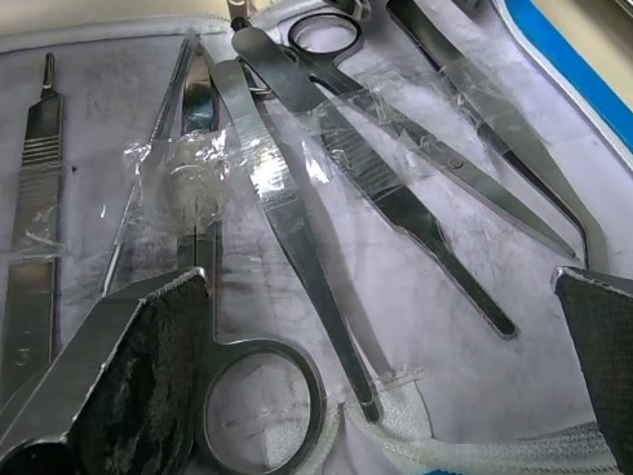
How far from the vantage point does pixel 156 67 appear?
6.17 inches

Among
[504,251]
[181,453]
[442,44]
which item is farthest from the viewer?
[442,44]

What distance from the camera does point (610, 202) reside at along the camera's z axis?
11.5cm

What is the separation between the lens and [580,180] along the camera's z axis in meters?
0.121

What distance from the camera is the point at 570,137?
5.04 inches

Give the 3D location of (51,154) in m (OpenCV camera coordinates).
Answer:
(-0.068, -0.021, 0.133)

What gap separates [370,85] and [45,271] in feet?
0.321

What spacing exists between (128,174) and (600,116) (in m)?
0.122

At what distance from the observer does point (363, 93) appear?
0.145m

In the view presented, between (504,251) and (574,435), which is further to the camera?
(504,251)

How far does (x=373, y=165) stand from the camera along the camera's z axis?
12.6cm

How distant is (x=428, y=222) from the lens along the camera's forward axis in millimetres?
116

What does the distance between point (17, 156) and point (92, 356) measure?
3.72 inches

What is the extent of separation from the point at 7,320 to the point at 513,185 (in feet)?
0.378

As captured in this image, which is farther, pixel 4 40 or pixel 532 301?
pixel 4 40

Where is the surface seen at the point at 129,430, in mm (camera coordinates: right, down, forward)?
(-24, 25, 64)

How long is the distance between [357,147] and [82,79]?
0.280ft

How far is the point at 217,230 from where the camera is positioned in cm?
11.8

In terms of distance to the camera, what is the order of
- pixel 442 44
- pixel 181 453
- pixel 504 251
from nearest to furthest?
1. pixel 181 453
2. pixel 504 251
3. pixel 442 44

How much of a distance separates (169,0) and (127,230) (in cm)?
9.9

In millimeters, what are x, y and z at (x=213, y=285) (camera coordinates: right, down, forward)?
(-22, 11, 110)

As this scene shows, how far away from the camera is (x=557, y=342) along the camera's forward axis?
0.099m

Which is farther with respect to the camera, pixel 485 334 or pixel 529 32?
pixel 529 32
